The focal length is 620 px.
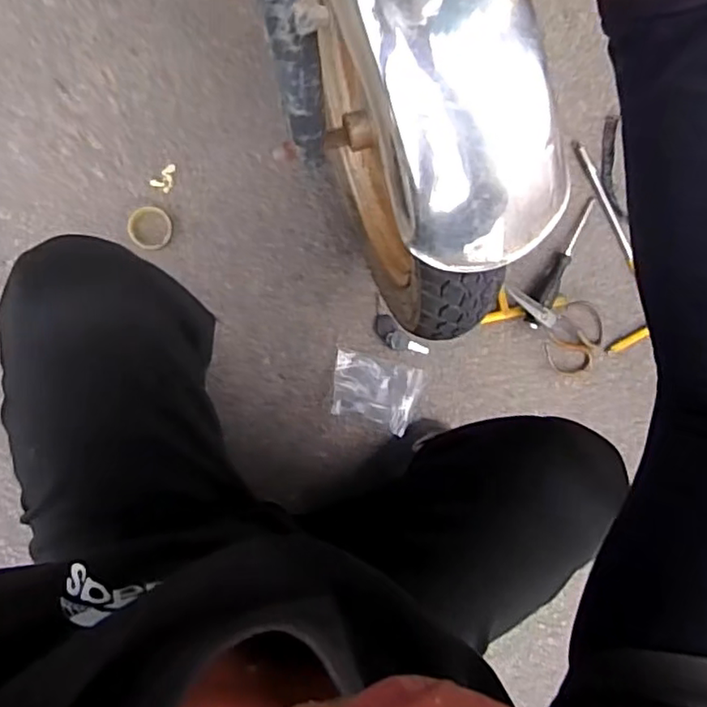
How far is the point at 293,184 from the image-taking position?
0.816m

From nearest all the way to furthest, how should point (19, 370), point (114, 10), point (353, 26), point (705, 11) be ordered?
point (705, 11), point (353, 26), point (19, 370), point (114, 10)

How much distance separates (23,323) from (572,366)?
70.8 centimetres

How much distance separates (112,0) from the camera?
0.770m

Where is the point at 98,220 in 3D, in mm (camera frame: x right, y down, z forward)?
(-325, -169, 785)

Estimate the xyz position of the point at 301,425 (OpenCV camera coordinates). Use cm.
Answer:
(-7.2, 9.9, 84.9)

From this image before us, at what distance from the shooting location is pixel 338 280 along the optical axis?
2.776ft

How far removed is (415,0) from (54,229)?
56.1cm

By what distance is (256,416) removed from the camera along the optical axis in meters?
0.830

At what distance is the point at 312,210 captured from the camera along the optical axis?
2.681 ft

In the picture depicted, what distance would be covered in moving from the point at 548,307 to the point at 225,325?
43.6 centimetres

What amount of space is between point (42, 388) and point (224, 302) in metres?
0.370

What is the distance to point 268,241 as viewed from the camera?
83.6cm

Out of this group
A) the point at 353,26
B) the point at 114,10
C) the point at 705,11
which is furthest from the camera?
the point at 114,10

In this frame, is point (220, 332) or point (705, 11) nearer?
point (705, 11)

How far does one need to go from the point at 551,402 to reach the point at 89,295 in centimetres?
68.1

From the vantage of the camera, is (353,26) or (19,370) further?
(19,370)

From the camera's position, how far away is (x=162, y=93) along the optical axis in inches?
31.18

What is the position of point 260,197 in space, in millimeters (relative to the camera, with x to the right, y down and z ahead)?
(-127, -213, 840)

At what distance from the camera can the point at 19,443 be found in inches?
19.35

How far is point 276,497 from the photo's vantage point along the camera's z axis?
0.841 metres

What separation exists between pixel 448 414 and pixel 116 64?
636mm
